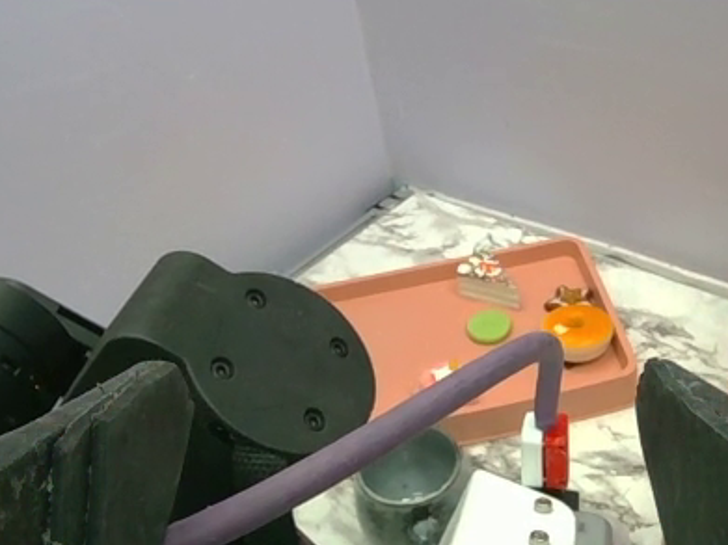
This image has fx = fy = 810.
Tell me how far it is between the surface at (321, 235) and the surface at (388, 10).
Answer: 30.0 cm
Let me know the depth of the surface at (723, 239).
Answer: 79.9 cm
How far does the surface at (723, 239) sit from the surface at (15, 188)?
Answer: 69.0 cm
